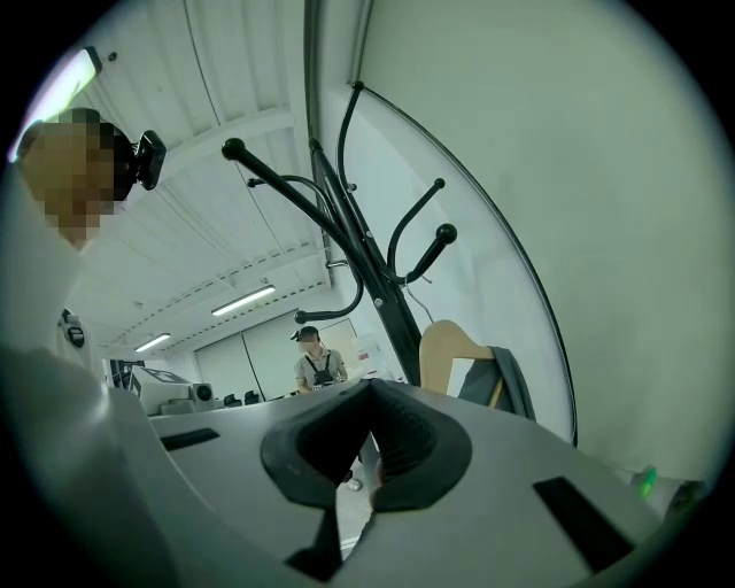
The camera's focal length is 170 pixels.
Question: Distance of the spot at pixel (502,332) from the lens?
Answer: 38.3 centimetres.

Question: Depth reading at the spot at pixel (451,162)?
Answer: 45.9 centimetres.

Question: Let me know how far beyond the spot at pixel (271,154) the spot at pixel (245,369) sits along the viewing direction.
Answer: 262.8 centimetres.

